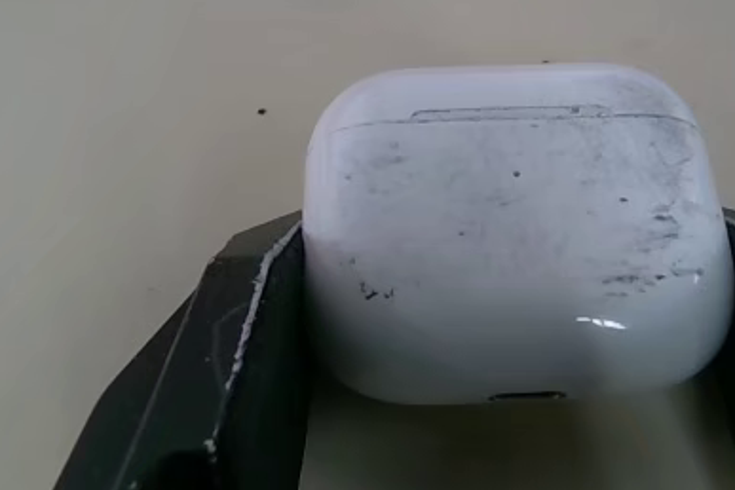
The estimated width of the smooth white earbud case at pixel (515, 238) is 5 cm.
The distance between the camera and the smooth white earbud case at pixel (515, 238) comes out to 8 cm.
